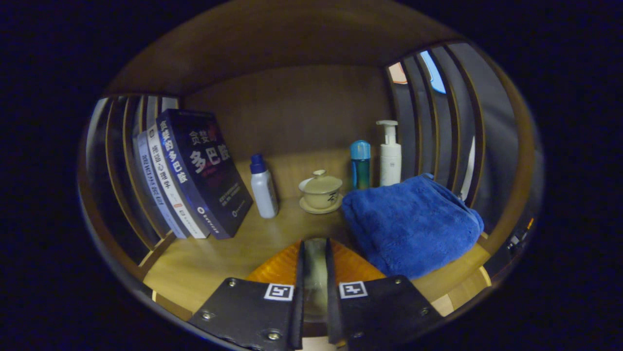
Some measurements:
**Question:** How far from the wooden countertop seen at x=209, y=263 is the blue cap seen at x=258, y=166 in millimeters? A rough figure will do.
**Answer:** 208 mm

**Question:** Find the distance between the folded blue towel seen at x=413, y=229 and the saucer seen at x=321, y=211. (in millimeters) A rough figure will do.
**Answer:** 168 mm

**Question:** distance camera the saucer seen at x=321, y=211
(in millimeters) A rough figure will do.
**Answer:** 282 mm

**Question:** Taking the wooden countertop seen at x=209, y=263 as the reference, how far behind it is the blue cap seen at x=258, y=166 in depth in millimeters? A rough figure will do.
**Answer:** 93 mm

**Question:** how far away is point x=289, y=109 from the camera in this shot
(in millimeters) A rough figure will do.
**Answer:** 316 mm

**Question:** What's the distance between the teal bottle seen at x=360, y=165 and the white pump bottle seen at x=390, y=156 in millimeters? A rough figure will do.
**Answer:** 69 mm

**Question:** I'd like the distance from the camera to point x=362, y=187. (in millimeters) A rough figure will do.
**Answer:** 288 mm

